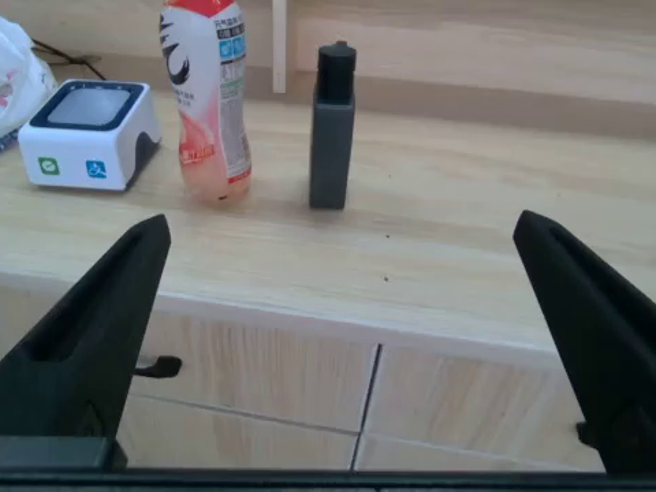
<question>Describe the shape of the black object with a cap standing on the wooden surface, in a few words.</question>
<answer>Tall, narrow and boxy</answer>
<question>Is point (127, 155) in excess of 80 cm from the lens?</question>
<answer>nope</answer>
<question>Estimate how far from the lens the drawer fronts at (260, 383) is. Give it in centimeters.</question>
<answer>39.9 cm</answer>
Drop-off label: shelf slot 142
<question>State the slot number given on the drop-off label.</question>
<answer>Slot 142</answer>
<question>Answer this for the image: point (190, 453) closer to the camera than point (648, 432)?</question>
<answer>nope</answer>
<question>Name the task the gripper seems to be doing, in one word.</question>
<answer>Grasping</answer>
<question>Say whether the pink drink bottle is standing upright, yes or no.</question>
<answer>Yes, it is</answer>
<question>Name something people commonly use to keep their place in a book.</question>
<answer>A bookmark</answer>
